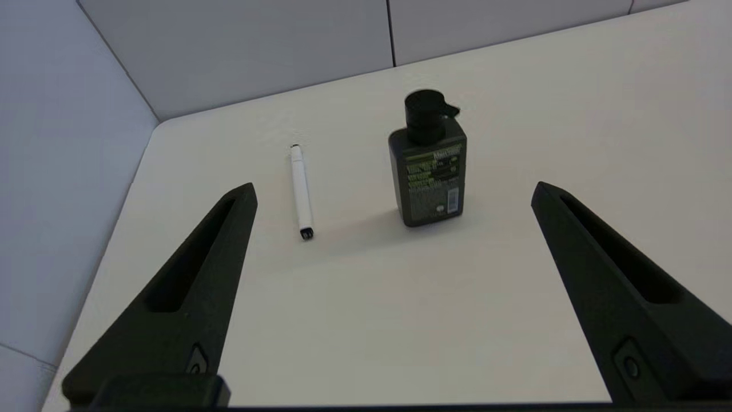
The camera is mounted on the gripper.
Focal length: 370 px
Query: i need the depth for the dark grey bottle @ (428, 163)
(Unit: mm) Answer in JSON.
Result: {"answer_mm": 319}
Query: How much further from the lens than point (217, 325) is the black marker @ (300, 191) in mm? Answer in JSON.
Result: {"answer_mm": 345}
Query: closer to camera: point (452, 95) or point (67, 293)? Answer in JSON.
Result: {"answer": "point (67, 293)"}
